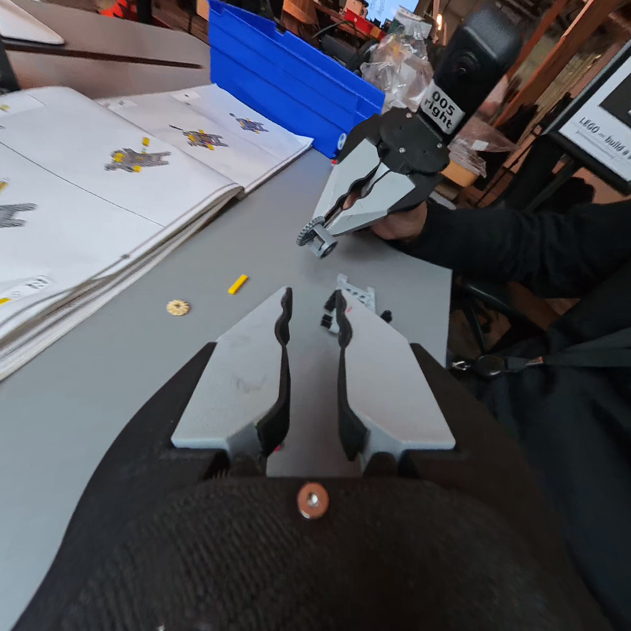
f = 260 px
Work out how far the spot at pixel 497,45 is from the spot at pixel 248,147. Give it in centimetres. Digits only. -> 29.8
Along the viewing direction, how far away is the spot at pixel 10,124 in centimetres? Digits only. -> 21.6
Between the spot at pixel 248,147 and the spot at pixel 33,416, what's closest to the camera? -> spot at pixel 33,416
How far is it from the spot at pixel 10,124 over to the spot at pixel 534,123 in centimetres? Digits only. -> 396.1
